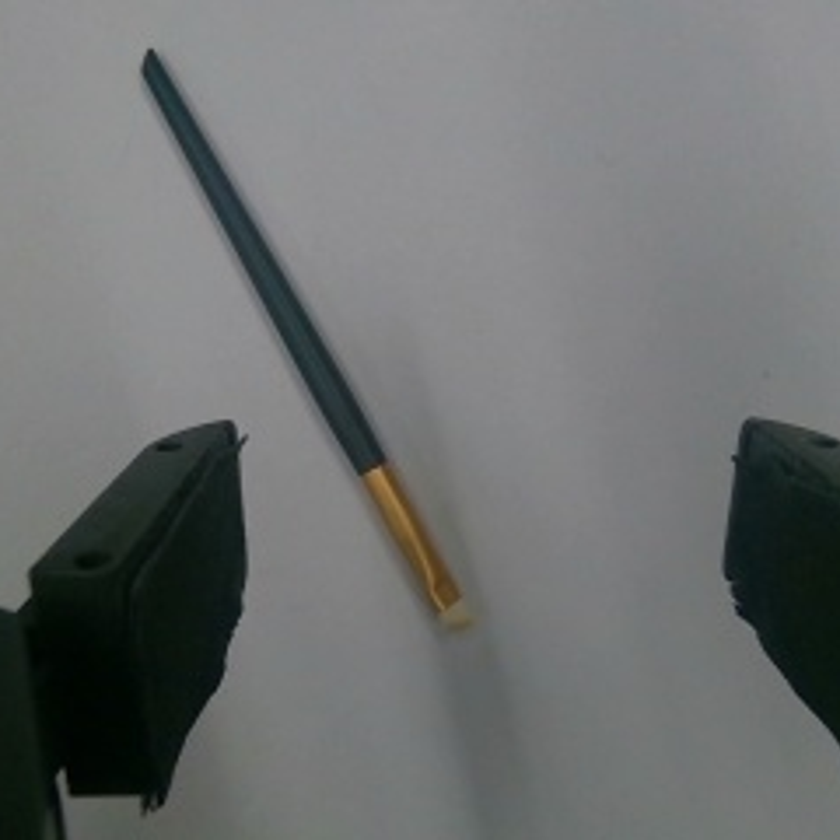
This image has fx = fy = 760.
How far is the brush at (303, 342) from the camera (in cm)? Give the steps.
Actual size: about 15.1 cm
Edges: (145, 56), (461, 629)
Size in pixels = sqrt((461 - 145)^2 + (629 - 56)^2) = 654 px
Depth = focal length * actual size / size in pixels = 760 * 15.1 / 654 = 17.5 cm
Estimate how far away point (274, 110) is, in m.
0.178
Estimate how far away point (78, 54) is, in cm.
17.6
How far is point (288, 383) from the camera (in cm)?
17.5
